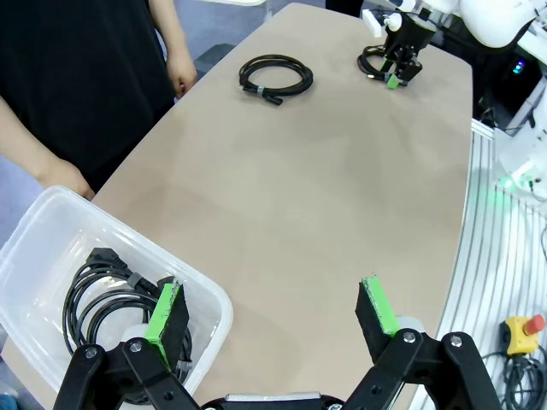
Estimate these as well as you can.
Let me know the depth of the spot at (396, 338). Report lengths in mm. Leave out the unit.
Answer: 93
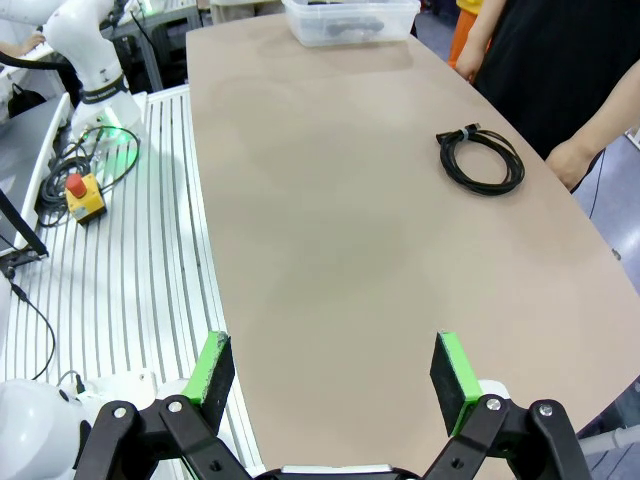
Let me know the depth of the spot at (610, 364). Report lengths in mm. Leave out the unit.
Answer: 361
